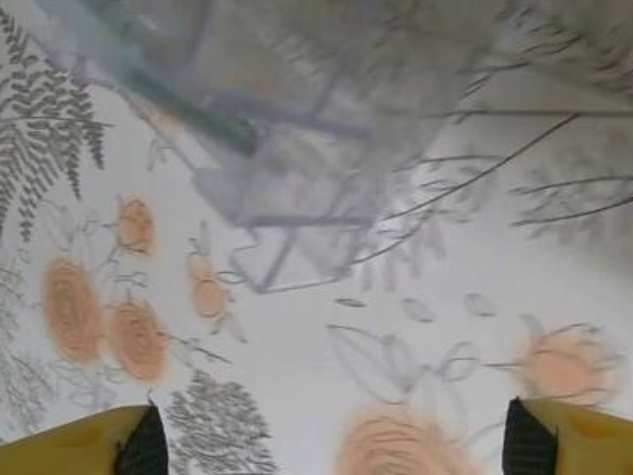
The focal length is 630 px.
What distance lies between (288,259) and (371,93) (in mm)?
50

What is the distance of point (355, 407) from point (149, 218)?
3.54 inches

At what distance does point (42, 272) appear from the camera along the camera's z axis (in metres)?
0.250

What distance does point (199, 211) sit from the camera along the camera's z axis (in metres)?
0.186

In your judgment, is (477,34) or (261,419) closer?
(477,34)

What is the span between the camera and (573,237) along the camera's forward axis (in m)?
0.120

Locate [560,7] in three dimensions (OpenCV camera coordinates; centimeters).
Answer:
(4.6, -4.4, 11.4)

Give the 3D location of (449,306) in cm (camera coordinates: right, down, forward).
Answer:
(3.0, 1.5, 14.0)

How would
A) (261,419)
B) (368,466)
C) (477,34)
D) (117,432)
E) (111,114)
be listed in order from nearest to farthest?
(117,432) < (477,34) < (368,466) < (261,419) < (111,114)

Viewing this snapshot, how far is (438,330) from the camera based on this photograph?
0.143 meters

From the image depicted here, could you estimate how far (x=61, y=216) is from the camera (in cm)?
23.5

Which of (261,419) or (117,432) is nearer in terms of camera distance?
(117,432)

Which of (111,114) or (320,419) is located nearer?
(320,419)

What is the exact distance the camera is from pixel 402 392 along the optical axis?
0.497 feet

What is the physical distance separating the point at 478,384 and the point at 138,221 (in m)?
0.121

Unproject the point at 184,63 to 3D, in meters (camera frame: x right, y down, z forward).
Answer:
(-0.039, -0.051, 0.180)

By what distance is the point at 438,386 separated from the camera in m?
0.145

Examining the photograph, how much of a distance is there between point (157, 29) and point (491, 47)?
0.350 feet

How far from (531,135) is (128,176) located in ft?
0.438

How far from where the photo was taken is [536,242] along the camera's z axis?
0.125 meters

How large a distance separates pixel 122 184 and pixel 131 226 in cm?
1.4

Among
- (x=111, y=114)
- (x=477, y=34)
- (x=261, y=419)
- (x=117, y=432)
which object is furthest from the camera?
(x=111, y=114)

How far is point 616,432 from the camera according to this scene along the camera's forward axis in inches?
3.11
